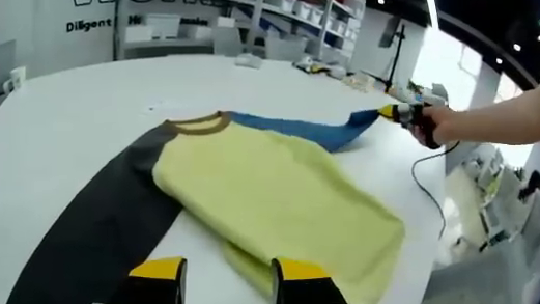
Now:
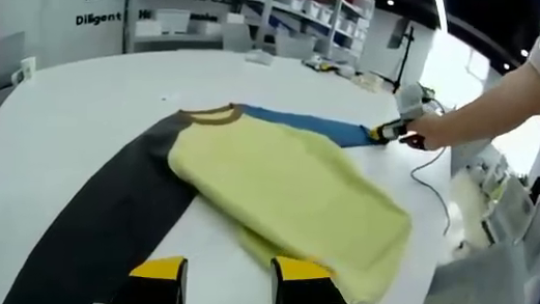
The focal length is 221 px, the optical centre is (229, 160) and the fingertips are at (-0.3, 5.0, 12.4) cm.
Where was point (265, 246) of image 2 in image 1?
[249, 260]
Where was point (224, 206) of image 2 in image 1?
[208, 222]
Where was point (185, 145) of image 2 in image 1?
[170, 158]
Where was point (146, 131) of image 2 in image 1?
[132, 143]
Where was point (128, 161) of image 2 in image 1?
[114, 174]
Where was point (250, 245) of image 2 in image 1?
[234, 259]
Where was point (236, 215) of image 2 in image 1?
[220, 230]
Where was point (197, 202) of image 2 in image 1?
[182, 217]
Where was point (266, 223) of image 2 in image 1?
[251, 237]
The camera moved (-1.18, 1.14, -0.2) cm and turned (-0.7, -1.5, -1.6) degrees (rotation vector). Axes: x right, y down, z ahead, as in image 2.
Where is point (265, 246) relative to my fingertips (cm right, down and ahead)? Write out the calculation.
Same point in image 1: (249, 260)
Lens distortion: small
With the camera's turn undone = (249, 260) rotated by (0.7, 1.5, 1.6) degrees = (252, 258)
Disparity in x = 252 - 265 = -13 px
Pixels from centre = 252 - 229 = 23 px
Depth = (focal length * move right - pixels from centre * move ahead) / disparity = (221 * (-1.18) - 23 * (-0.2)) / (-13) = (-260.78 - (-4.6)) / (-13) = -256.18 / (-13) = 19.7 cm
Right of the camera ~ 3.4 cm
Down from the camera ~ 8.2 cm
Offset = (right, down, depth) - fingertips = (3.4, 8.2, 19.7) - (-0.3, 5.0, 12.4) = (3.7, 3.2, 7.3) cm
If I closed now, would that point be between the fingertips? no
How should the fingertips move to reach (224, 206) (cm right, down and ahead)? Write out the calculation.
Same point in image 1: (208, 222)
Lens distortion: small
With the camera's turn undone = (208, 222) rotated by (0.7, 1.5, 1.6) degrees = (212, 218)
Disparity in x = 212 - 224 = -12 px
Pixels from centre = 212 - 229 = -17 px
Depth = (focal length * move right - pixels from centre * move ahead) / disparity = (221 * (-1.18) - (-17) * (-0.2)) / (-12) = (-260.78 - 3.4) / (-12) = -264.18 / (-12) = 22.0 cm
Right of the camera = (x - centre x) * depth / focal length = (224 - 229) * 22.0 / 221 = -0.5 cm
Down from the camera = (y - centre y) * depth / focal length = (206 - 160) * 22.0 / 221 = 4.6 cm
Offset = (right, down, depth) - fingertips = (-0.5, 4.6, 22.0) - (-0.3, 5.0, 12.4) = (-0.2, -0.4, 9.6) cm
If I closed now, would that point be between the fingertips? no
